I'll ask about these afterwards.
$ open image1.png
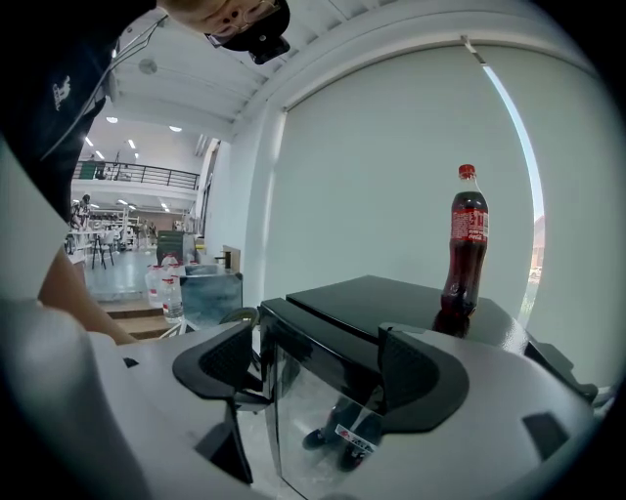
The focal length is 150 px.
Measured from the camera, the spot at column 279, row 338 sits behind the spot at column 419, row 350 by 3 inches.
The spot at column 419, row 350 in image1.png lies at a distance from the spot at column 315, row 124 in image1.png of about 53 inches.
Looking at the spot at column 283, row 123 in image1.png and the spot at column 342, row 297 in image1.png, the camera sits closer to the spot at column 342, row 297 in image1.png.
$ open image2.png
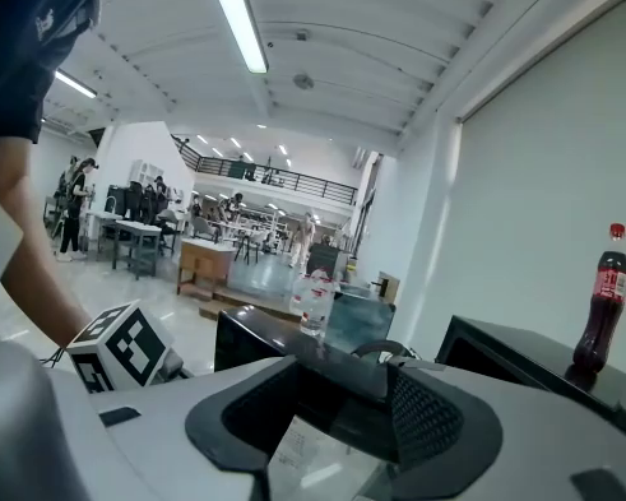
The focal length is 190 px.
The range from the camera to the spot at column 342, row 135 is 96 inches.
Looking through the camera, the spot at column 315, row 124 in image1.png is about 36 inches away.
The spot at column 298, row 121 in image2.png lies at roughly 98 inches from the camera.
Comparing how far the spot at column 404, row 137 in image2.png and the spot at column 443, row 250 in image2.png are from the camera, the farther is the spot at column 404, row 137 in image2.png.
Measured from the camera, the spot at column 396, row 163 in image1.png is 23 inches away.
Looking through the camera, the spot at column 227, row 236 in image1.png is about 61 inches away.
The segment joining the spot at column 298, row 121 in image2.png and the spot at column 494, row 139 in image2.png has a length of 94 inches.
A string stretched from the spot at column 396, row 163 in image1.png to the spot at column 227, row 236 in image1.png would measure 67 inches.
